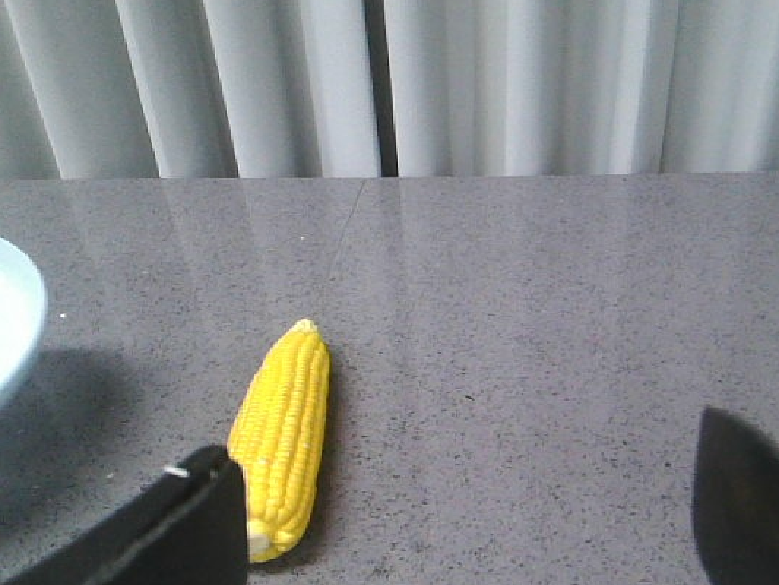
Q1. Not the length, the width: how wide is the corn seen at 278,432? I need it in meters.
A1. Around 0.046 meters.

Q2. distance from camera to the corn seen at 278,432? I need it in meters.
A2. Around 0.370 meters.

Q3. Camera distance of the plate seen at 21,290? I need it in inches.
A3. Around 15.4 inches.

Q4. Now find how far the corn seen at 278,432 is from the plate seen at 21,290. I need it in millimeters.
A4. Around 161 millimeters.

